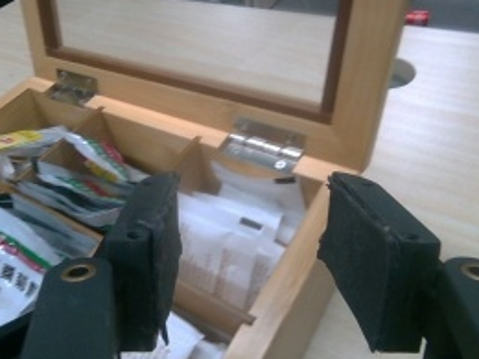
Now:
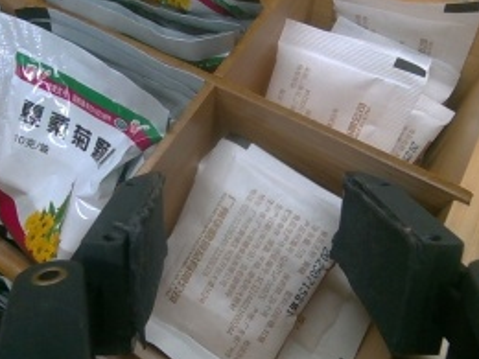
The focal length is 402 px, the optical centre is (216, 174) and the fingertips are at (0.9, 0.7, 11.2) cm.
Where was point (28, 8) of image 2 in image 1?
[0, 193]
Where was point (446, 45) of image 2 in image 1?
[290, 201]
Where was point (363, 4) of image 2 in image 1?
[233, 177]
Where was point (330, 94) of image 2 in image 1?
[204, 243]
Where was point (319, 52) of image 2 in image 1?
[196, 214]
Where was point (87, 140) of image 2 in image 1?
[24, 284]
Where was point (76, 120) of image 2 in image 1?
[18, 269]
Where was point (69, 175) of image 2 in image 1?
[11, 309]
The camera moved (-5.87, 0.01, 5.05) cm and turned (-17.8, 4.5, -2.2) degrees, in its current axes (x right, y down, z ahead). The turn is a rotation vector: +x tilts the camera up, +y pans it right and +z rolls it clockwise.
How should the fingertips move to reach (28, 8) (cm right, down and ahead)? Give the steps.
In image 1: (0, 193)
Lens distortion: small
With the camera's turn undone = (0, 193) rotated by (17.8, -4.5, 2.2) degrees = (-50, 53)
Disparity in x = -50 − 28 = -78 px
Pixels from centre = -50 − 216 = -266 px
Depth = (focal length × move right − pixels from centre × move ahead) / disparity = (402 × (-5.87) − (-266) × 5.05) / (-78) = (-2359.74 − (-1343.3)) / (-78) = -1016.44 / (-78) = 13.0 cm
Right of the camera = (x − centre x) × depth / focal length = (28 − 216) × 13.0 / 402 = -6.1 cm
Down from the camera = (y − centre y) × depth / focal length = (8 − 174) × 13.0 / 402 = -5.4 cm
Offset = (right, down, depth) − fingertips = (-6.1, -5.4, 13.0) − (0.9, 0.7, 11.2) = (-7.0, -6.1, 1.8) cm
Between the fingers? no
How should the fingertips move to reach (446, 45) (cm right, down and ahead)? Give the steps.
In image 1: (290, 201)
Lens distortion: small
With the camera's turn undone = (290, 201) rotated by (17.8, -4.5, 2.2) degrees = (260, 77)
Disparity in x = 260 − 446 = -186 px
Pixels from centre = 260 − 216 = 44 px
Depth = (focal length × move right − pixels from centre × move ahead) / disparity = (402 × (-5.87) − 44 × 5.05) / (-186) = (-2359.74 − 222.2) / (-186) = -2581.94 / (-186) = 13.9 cm
Right of the camera = (x − centre x) × depth / focal length = (446 − 216) × 13.9 / 402 = 8.0 cm
Down from the camera = (y − centre y) × depth / focal length = (45 − 174) × 13.9 / 402 = -4.5 cm
Offset = (right, down, depth) − fingertips = (8.0, -4.5, 13.9) − (0.9, 0.7, 11.2) = (7.1, -5.2, 2.7) cm
Between the fingers? no
